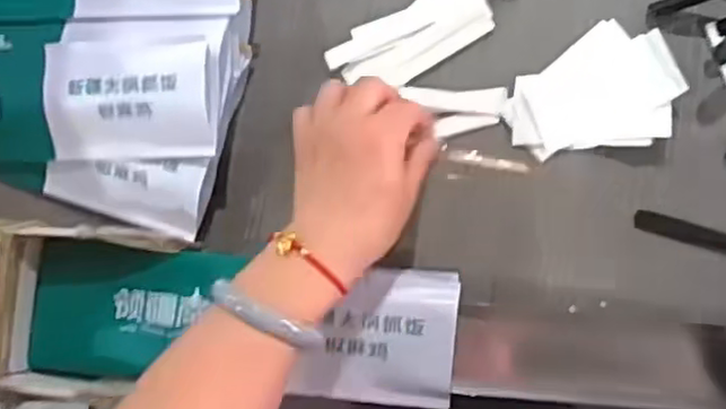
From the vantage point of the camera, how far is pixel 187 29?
1.565ft

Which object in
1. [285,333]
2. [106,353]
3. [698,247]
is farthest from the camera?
[106,353]

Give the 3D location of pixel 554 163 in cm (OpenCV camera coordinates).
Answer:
(12.5, -2.7, 46.9)

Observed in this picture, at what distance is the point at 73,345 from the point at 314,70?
0.24 m

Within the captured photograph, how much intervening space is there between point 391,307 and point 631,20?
243mm

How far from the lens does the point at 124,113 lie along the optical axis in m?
0.48

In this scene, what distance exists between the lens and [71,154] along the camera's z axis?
509 mm

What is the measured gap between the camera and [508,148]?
1.565 feet

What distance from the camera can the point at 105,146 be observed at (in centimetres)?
49.8

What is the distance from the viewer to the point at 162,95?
47.4cm

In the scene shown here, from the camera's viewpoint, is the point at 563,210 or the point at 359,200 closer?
the point at 359,200

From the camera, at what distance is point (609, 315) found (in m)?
0.46

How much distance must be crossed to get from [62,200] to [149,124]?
10.2 centimetres

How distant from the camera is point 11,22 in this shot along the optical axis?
521 mm

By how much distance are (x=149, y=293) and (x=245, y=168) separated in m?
0.10

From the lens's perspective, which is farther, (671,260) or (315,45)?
(315,45)

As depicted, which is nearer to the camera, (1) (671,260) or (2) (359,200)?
(2) (359,200)

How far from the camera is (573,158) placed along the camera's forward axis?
466 mm

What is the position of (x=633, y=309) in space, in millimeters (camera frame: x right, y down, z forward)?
(171, 66, 456)

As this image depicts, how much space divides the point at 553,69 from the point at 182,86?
240 millimetres

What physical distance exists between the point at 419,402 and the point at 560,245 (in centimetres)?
13.3

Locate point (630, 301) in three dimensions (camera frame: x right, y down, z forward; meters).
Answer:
(0.169, 0.061, 0.456)

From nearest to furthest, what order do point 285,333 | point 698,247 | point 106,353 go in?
point 285,333 → point 698,247 → point 106,353
